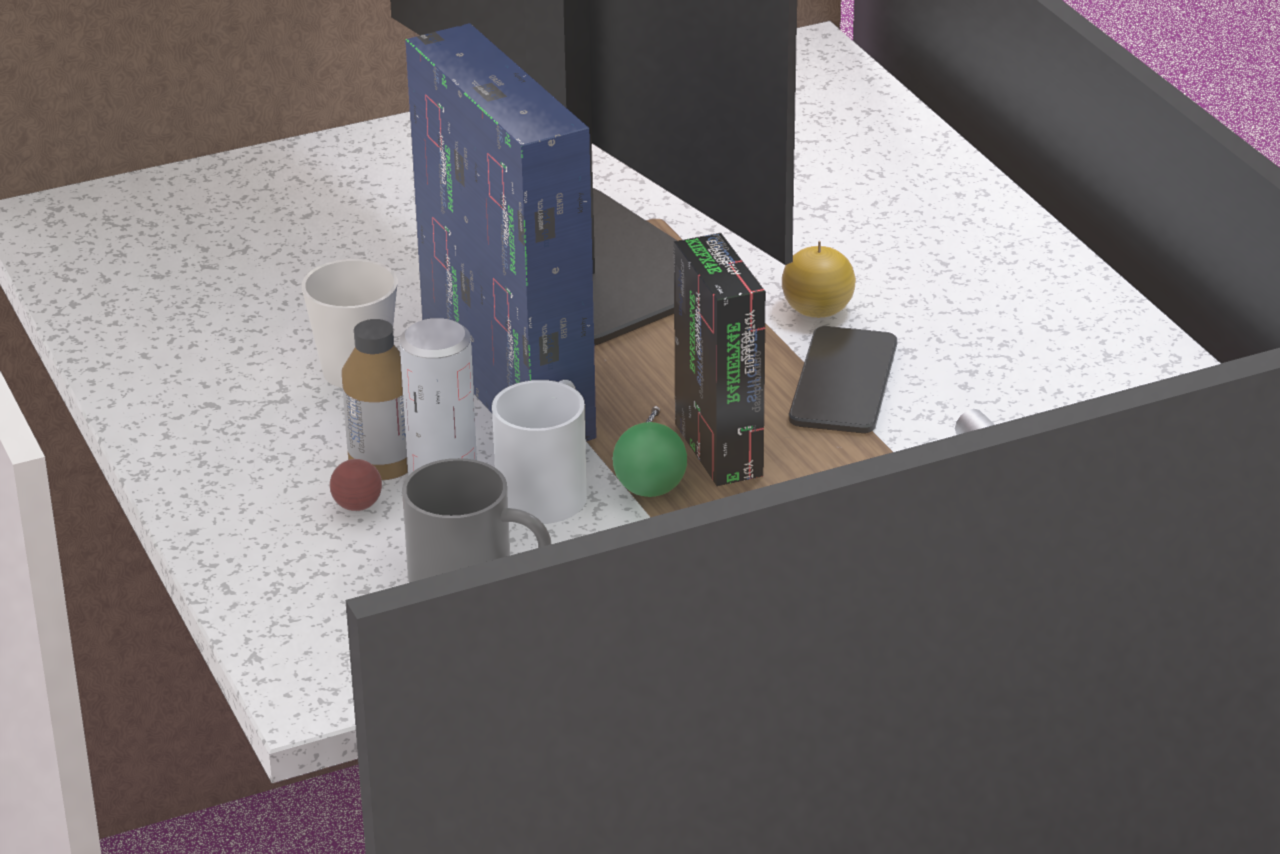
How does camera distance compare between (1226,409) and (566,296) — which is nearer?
(1226,409)

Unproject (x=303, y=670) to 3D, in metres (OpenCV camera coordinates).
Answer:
(-0.238, 0.172, 2.200)

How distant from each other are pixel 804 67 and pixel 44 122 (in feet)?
2.367

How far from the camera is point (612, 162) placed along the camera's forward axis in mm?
2816

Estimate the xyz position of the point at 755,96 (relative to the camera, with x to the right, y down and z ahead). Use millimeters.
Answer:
(87, -250, 2352)

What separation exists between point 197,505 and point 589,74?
1.582ft

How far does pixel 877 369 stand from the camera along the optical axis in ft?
8.214

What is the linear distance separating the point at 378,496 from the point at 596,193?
49.8 centimetres

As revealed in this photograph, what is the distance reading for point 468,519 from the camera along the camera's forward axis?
2224 mm

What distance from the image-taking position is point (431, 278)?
2507mm

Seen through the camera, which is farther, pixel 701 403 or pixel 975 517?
pixel 701 403

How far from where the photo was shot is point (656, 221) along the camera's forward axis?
272.4 centimetres

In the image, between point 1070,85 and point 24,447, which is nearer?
point 24,447

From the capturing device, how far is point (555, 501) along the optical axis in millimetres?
2336

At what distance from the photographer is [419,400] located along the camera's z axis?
91.50 inches

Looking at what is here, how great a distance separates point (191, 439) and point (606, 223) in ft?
1.485

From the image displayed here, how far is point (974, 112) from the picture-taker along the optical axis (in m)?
2.893
